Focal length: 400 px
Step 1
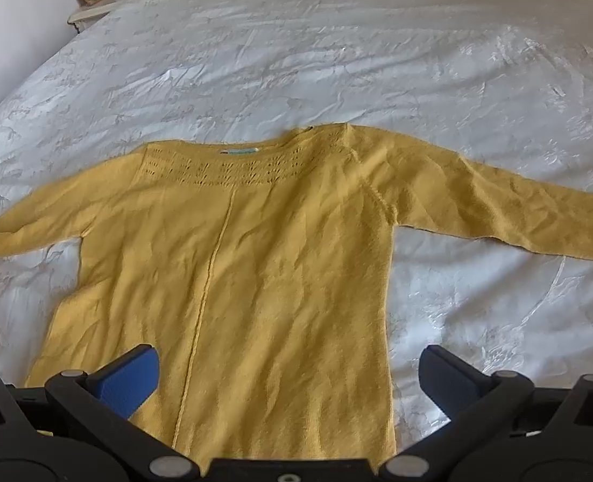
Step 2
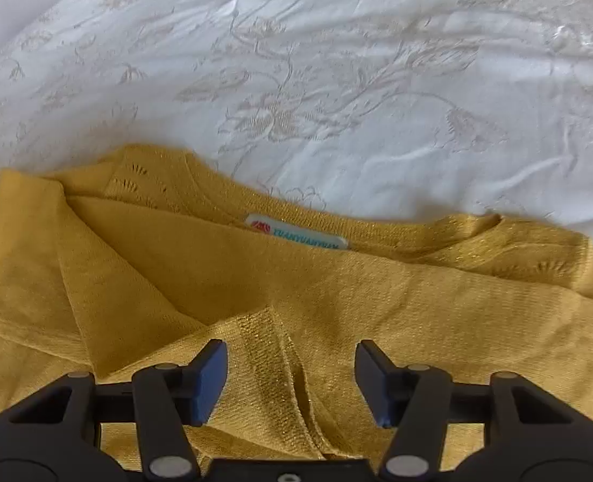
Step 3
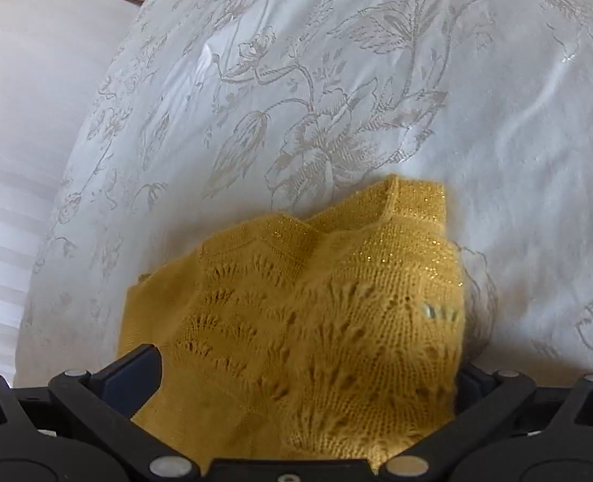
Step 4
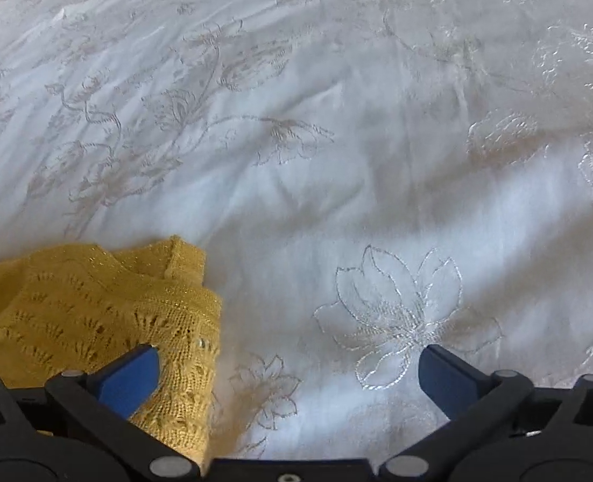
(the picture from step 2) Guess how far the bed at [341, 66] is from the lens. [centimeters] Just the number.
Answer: 28.8
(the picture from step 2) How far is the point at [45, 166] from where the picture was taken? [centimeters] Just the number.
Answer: 30.8
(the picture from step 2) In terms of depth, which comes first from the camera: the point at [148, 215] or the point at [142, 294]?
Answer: point at [142, 294]
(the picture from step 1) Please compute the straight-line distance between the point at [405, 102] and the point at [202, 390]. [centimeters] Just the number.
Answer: 47.7
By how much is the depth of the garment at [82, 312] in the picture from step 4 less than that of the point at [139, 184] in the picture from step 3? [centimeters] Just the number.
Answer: 20.8
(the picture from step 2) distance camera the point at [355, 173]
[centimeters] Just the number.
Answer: 22.5
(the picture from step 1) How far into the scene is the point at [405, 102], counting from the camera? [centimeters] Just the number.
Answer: 56.0
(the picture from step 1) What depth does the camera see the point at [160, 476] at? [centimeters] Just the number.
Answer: 5.2
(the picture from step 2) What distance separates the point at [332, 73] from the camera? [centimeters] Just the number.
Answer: 28.3
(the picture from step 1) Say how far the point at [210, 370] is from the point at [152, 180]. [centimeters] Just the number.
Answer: 29.9
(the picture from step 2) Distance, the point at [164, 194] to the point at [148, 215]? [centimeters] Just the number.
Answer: 1.9
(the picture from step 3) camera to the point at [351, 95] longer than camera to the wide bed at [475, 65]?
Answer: yes
